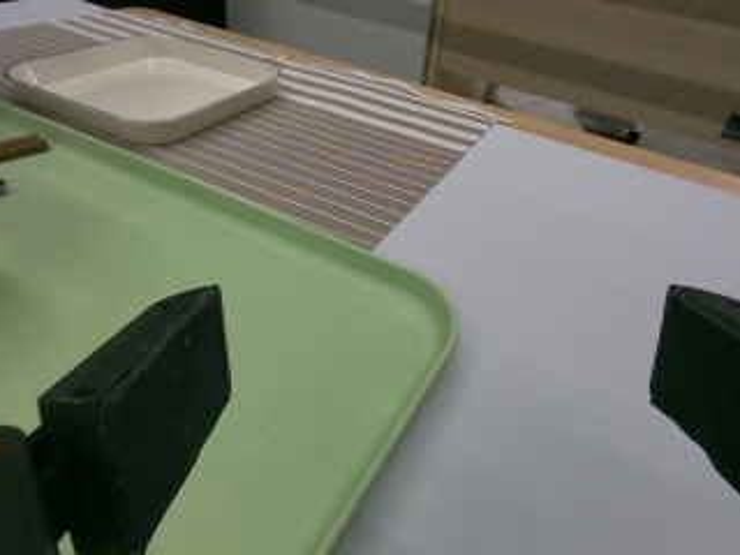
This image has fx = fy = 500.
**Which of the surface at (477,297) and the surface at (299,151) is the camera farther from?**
the surface at (299,151)

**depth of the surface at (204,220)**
10.4 inches

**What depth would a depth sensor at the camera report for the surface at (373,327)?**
8.5 inches

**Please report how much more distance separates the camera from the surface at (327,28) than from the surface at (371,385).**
52.4 inches

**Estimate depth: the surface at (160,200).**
10.9 inches

